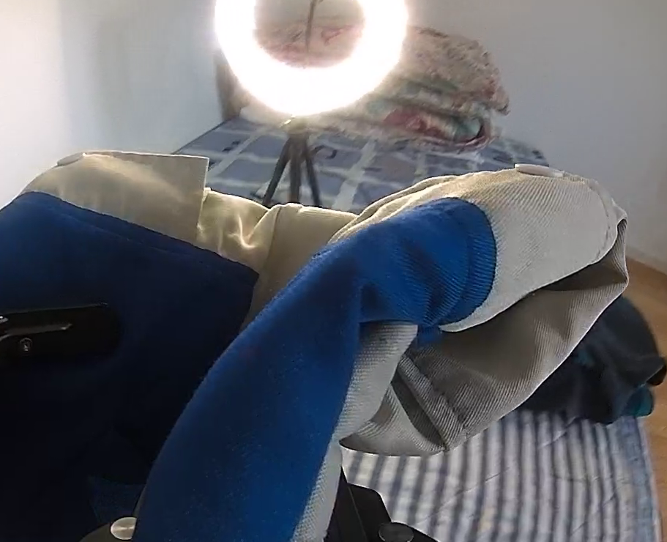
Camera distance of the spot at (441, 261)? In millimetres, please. 84 millimetres
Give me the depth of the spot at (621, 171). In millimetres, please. 1363 millimetres
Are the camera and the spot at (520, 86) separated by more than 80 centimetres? yes
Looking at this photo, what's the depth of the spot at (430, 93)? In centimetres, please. 97.5 centimetres
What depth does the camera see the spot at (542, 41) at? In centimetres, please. 123.7 centimetres
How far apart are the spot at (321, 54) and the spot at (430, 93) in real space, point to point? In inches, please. 19.7 inches
